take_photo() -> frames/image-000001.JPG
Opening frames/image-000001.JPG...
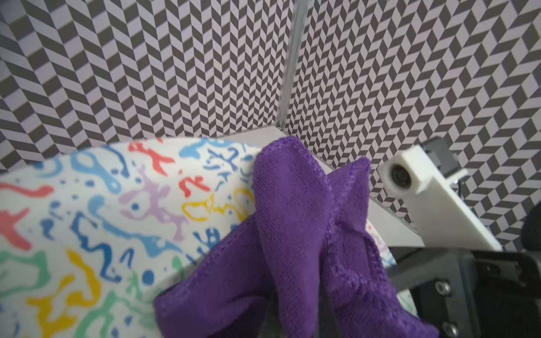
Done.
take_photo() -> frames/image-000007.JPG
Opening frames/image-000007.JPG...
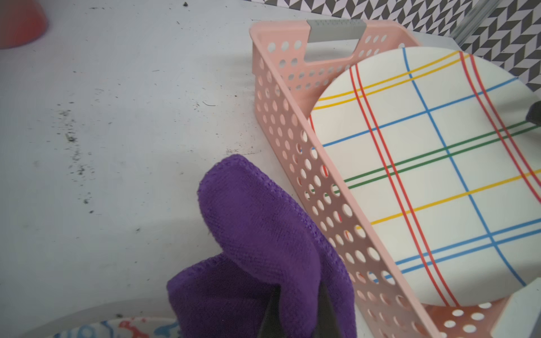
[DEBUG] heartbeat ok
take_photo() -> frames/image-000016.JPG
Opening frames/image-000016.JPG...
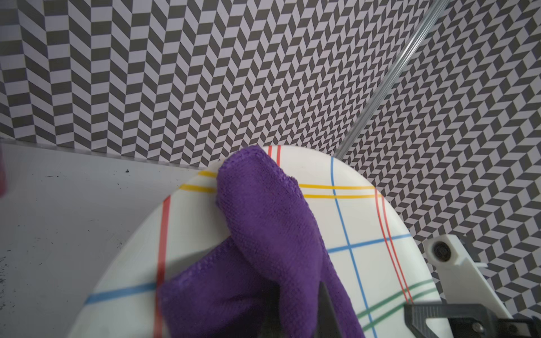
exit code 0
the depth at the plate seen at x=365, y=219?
0.164 metres
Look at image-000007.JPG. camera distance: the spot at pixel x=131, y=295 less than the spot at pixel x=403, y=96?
yes
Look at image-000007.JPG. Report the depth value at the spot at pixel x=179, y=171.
0.189 metres
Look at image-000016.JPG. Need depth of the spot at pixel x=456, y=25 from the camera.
0.556 metres
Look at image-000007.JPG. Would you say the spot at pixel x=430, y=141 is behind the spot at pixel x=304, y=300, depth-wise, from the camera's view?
yes
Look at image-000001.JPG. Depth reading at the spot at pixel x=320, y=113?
0.682 metres
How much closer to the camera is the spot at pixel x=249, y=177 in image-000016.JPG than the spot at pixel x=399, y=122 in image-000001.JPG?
0.414 metres
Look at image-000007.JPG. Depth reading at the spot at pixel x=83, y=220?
0.155 metres
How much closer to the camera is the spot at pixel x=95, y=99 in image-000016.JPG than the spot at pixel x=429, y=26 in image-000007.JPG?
0.138 metres
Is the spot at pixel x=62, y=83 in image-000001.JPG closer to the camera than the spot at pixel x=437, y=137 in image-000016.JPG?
yes
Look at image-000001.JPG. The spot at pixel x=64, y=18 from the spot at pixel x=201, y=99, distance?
0.276 metres
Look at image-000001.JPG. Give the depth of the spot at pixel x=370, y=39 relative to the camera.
0.505 metres
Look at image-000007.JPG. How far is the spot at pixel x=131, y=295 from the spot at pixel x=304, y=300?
0.146 metres
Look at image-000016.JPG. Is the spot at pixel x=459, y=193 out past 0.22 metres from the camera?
yes
